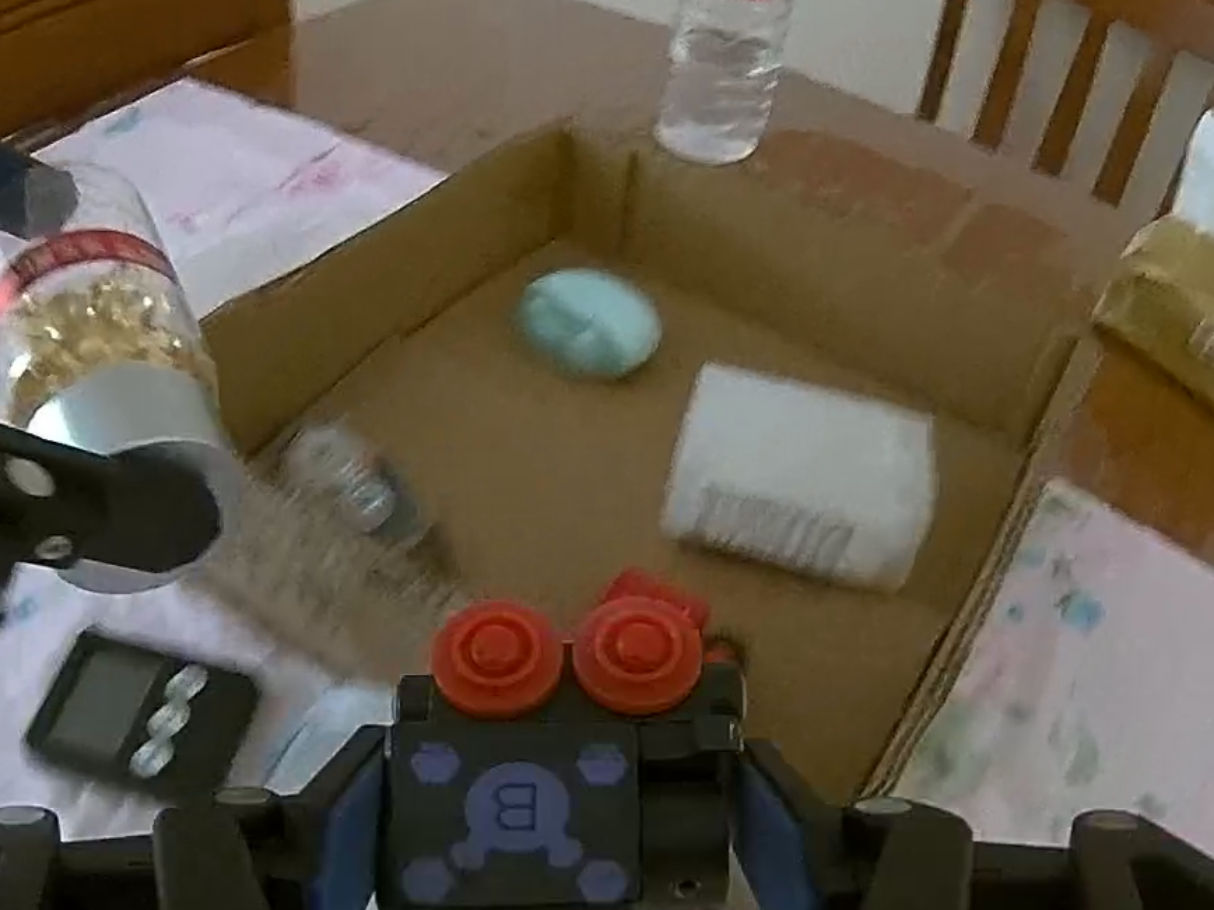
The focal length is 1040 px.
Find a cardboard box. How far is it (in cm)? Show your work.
Position in the image: (543, 473)
Edges: (382, 222), (992, 575)
Size in the image = sqrt((992 - 382)**2 + (575 - 222)**2) = 705 px
Physical size ~ 26.1 cm
Distance = focal length * physical size / size in the image = 1040 * 26.1 / 705 = 38.5 cm
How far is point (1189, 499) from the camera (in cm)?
41.1
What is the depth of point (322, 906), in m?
0.10
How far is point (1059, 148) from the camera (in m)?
1.09
